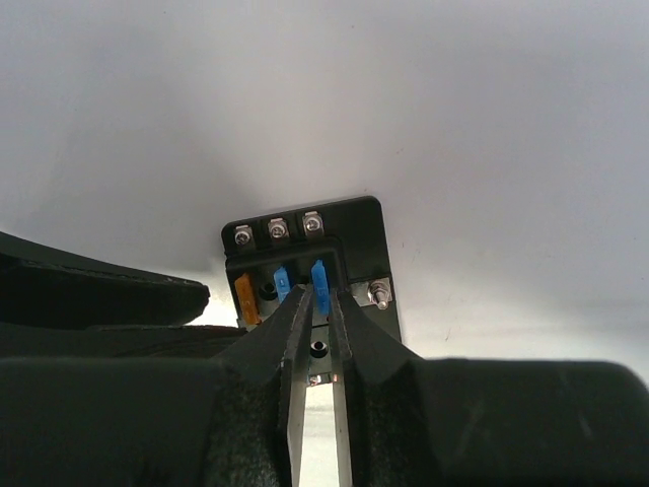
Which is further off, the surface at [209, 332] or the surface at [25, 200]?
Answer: The surface at [25, 200]
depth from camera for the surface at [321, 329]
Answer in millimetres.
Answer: Approximately 169 millimeters
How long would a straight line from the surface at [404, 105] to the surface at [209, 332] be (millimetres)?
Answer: Approximately 117 millimeters
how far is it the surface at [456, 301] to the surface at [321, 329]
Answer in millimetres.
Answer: Approximately 68 millimeters
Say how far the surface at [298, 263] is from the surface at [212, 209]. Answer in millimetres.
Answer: Approximately 45 millimeters
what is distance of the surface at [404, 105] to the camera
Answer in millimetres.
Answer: Approximately 165 millimeters
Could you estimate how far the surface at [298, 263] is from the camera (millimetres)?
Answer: Approximately 166 millimeters
